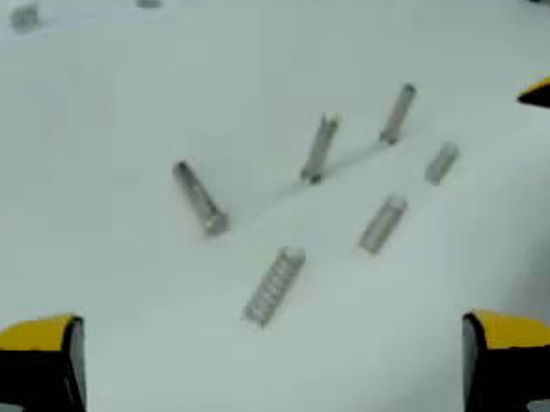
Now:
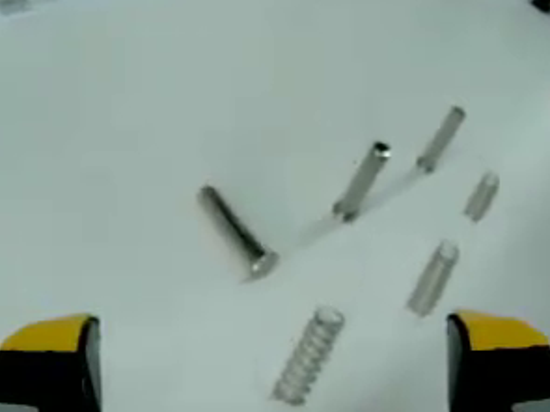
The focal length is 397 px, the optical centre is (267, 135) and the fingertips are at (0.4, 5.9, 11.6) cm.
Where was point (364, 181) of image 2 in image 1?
[320, 148]
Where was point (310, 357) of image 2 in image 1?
[276, 286]
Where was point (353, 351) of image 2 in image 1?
[313, 282]
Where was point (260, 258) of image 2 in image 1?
[212, 217]
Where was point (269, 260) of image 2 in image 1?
[220, 218]
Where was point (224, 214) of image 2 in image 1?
[193, 185]
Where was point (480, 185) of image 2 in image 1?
[439, 154]
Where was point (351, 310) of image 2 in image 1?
[312, 250]
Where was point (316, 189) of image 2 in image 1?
[280, 159]
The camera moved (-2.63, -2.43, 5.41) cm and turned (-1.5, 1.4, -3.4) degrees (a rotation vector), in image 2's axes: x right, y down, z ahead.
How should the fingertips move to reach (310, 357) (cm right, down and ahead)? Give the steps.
Match in image 1: (276, 286)
Lens distortion: too large to triangulate
Depth by eye ~ 17.1 cm
Right of the camera ~ 2.1 cm
Down from the camera ~ 10.8 cm
From the fingertips = (right, down, depth) - fingertips = (2.1, 10.8, 17.1) - (0.4, 5.9, 11.6) = (1.7, 4.9, 5.5) cm
Would closing now pinch that exact spot? no
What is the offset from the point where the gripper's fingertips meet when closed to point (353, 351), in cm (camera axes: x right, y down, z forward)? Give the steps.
Match in image 1: (313, 282)
Lens distortion: too large to triangulate
Depth by eye ~ 17.7 cm
Right of the camera ~ 4.3 cm
Down from the camera ~ 11.0 cm
From the fingertips = (right, down, depth) - fingertips = (4.3, 11.0, 17.7) - (0.4, 5.9, 11.6) = (3.9, 5.1, 6.1) cm
Would closing now pinch that exact spot? no
